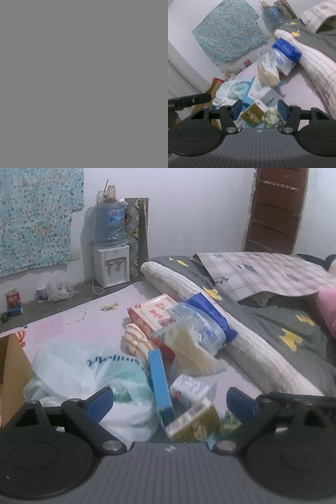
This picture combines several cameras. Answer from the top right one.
Taking depth into account, pixel x=191, y=81 and the gold pack at x=254, y=114 are 74.1 in apart.
From where the picture was taken, the gold pack at x=254, y=114 is about 9.0 in away.
Going straight from pixel x=228, y=35 to pixel x=319, y=35 covers 70.8 in.
From the viewpoint of this photo, pixel x=319, y=35 is 9.1 in away.
